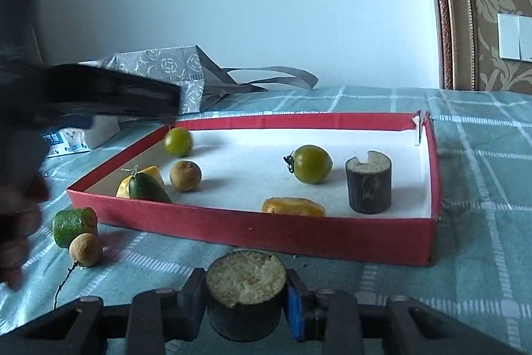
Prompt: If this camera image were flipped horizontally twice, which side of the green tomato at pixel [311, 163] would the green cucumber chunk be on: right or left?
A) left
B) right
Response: A

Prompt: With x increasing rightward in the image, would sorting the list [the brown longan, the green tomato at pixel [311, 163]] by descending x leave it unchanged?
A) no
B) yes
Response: A

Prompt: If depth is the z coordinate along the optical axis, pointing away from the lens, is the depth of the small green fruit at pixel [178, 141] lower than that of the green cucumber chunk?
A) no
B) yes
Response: A

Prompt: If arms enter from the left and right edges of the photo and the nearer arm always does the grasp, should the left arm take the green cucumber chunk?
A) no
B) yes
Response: B

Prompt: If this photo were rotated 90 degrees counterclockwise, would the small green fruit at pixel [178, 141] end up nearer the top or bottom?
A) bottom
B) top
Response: A

